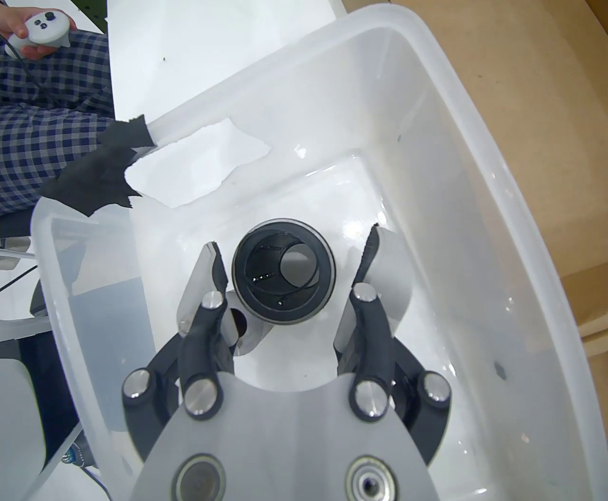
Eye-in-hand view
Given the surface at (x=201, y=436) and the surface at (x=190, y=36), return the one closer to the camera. surface at (x=201, y=436)
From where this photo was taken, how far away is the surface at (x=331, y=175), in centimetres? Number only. 17.8
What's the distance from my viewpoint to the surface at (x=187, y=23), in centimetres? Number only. 21.3
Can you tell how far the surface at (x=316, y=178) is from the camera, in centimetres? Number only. 18.0
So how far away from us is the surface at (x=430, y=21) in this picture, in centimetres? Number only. 16.7
